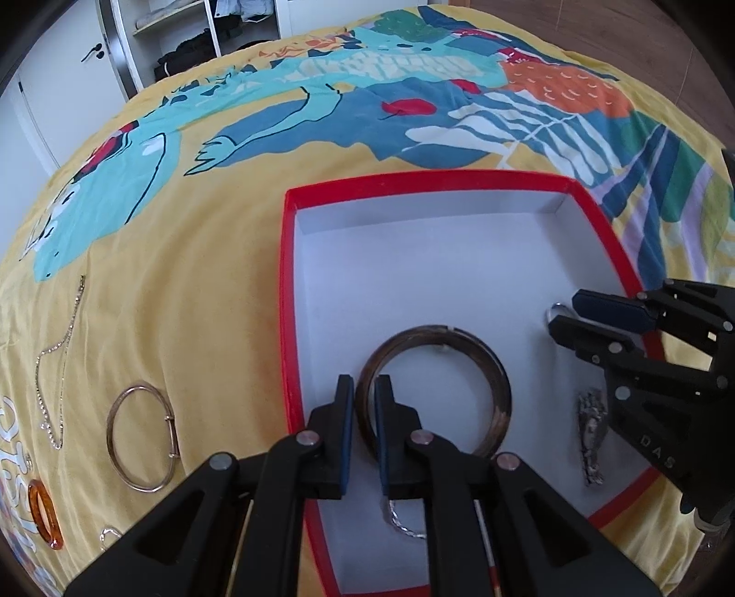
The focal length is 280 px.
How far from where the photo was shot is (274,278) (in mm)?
156

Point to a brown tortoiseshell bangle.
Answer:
[501, 404]

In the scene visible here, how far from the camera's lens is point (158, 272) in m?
0.16

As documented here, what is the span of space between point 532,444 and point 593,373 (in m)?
0.06

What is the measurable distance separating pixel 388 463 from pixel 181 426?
12.1cm

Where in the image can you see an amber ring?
[44,515]

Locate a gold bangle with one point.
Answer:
[113,436]

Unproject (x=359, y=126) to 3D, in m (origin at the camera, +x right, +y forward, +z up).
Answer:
(-0.004, 0.229, 0.176)

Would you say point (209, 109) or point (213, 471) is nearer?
point (213, 471)

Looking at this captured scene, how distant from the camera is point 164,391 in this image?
0.431ft

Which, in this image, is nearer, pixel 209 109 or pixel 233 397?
pixel 233 397

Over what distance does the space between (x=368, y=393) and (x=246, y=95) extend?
0.44 metres

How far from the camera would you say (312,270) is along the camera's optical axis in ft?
0.52

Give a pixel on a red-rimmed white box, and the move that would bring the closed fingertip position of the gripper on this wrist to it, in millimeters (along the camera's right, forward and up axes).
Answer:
[287,299], offset (-32, -14, 39)

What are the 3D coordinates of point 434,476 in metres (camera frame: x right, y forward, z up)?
(0.018, 0.062, -0.043)

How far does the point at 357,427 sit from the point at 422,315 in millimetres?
66

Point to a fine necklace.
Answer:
(60, 349)

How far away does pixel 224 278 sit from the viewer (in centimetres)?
15.7

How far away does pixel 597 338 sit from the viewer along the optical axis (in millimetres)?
101

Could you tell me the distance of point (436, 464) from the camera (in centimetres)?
6.7

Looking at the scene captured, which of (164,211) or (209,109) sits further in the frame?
(209,109)

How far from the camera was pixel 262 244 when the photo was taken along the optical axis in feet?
0.55

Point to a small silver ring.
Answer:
[551,312]
